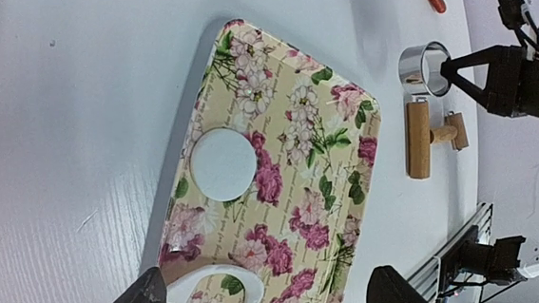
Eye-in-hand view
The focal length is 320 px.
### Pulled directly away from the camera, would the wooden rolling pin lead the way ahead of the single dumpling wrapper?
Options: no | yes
yes

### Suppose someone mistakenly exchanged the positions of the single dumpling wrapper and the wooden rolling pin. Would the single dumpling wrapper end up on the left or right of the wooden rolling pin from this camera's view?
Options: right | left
right

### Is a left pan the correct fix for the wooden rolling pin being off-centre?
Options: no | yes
no

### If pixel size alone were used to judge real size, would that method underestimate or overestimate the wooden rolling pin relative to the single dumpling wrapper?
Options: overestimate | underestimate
underestimate

